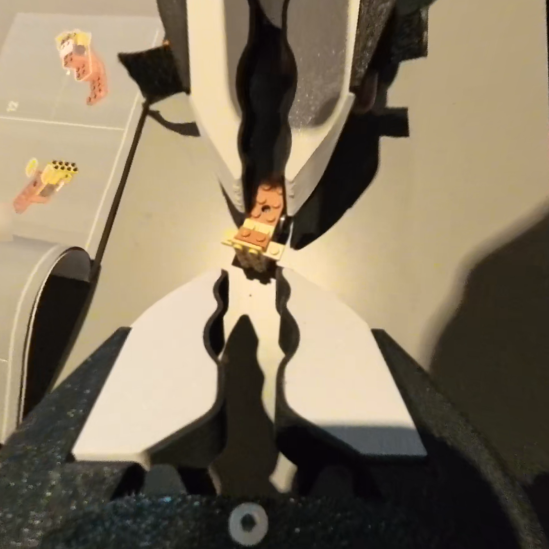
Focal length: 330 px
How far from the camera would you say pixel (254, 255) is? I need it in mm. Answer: It's about 164 mm away.
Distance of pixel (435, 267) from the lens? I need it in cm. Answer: About 18.3 cm from the camera.
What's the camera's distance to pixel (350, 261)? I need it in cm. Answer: Around 18.7 cm.
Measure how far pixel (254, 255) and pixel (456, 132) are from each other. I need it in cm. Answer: Roughly 14.2 cm in a straight line.
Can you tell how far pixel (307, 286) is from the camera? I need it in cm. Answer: Depth: 11.4 cm.
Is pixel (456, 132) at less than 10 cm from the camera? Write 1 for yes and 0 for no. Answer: 0
